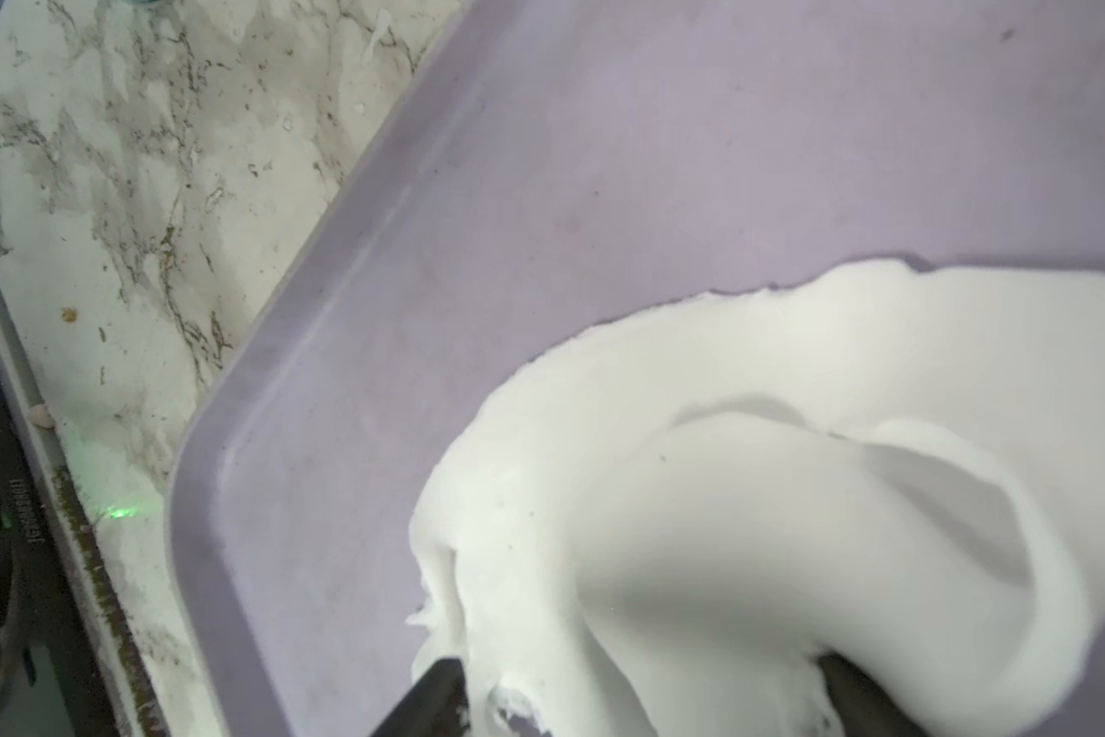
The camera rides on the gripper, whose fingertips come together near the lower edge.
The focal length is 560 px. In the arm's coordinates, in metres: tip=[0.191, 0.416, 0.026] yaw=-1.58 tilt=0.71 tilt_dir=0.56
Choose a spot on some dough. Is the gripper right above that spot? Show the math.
Dough: pixel (866, 400)
Where the gripper would land: (671, 661)
Gap right in the picture ≈ 0.039 m
Gap up in the picture ≈ 0.047 m
Picture right, in the arm's axes = (cos(yaw), sin(yaw)) = (cos(-1.58), sin(-1.58)) = (-0.009, -1.000)
Picture up, in the arm's axes = (-sin(yaw), cos(yaw)) = (1.000, -0.009)
Move = gap right × picture right + gap up × picture up = 0.039 × (-0.009, -1.000) + 0.047 × (1.000, -0.009) = (0.047, -0.039) m
Goal = tip + move = (0.191, 0.416) + (0.047, -0.039) = (0.238, 0.377) m
Distance to move = √(0.047² + (-0.039)²) = 0.061 m
Lined up (within 0.02 m)? 0.061 ≥ 0.02, so no
